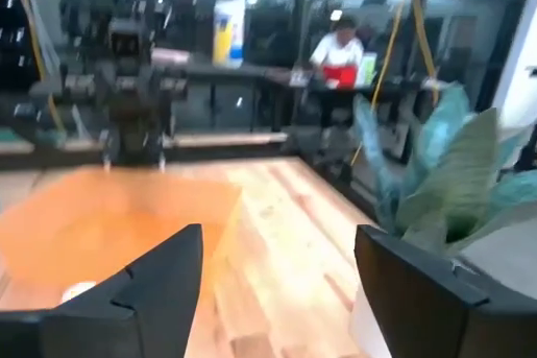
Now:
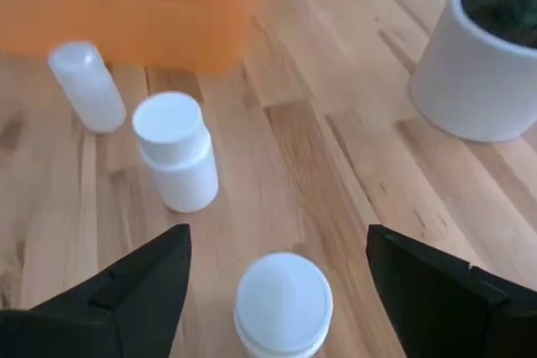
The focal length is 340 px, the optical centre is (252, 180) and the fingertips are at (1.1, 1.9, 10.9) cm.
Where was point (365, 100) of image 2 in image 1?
[315, 336]
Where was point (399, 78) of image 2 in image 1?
[341, 316]
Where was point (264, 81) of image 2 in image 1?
[232, 315]
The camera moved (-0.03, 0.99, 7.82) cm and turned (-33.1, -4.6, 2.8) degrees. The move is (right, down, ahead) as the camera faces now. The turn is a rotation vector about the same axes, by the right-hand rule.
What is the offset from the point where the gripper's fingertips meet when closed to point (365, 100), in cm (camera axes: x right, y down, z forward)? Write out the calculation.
Same point in image 1: (315, 336)
Lens distortion: small
With the camera's turn undone = (315, 336) rotated by (33.1, 4.6, -2.8) degrees = (341, 127)
Shift in y = 127 - 100 = 27 px
Pixels from centre = 127 - 180 = -53 px
Depth = (focal length * move down - pixels from centre * move ahead) / shift = (340 * 0.99 - (-53) * 7.82) / 27 = (336.6 - (-414.46)) / 27 = 751.06 / 27 = 27.8 cm
Right of the camera = (x - centre x) * depth / focal length = (365 - 252) * 27.8 / 340 = 9.2 cm
Down from the camera = (y - centre y) * depth / focal length = (100 - 180) * 27.8 / 340 = -6.5 cm
Offset = (right, down, depth) - fingertips = (9.2, -6.5, 27.8) - (1.1, 1.9, 10.9) = (8.1, -8.4, 16.9) cm
If I closed now, would that point be between the fingertips? no
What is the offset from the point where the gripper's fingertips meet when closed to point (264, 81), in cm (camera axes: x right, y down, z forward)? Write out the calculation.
Same point in image 1: (232, 315)
Lens distortion: small
With the camera's turn undone = (232, 315) rotated by (33.1, 4.6, -2.8) degrees = (262, 111)
Shift in y = 111 - 81 = 30 px
Pixels from centre = 111 - 180 = -69 px
Depth = (focal length * move down - pixels from centre * move ahead) / shift = (340 * 0.99 - (-69) * 7.82) / 30 = (336.6 - (-539.58)) / 30 = 876.18 / 30 = 29.2 cm
Right of the camera = (x - centre x) * depth / focal length = (264 - 252) * 29.2 / 340 = 1.0 cm
Down from the camera = (y - centre y) * depth / focal length = (81 - 180) * 29.2 / 340 = -8.5 cm
Offset = (right, down, depth) - fingertips = (1.0, -8.5, 29.2) - (1.1, 1.9, 10.9) = (-0.1, -10.4, 18.3) cm
If I closed now, would that point be between the fingertips? no
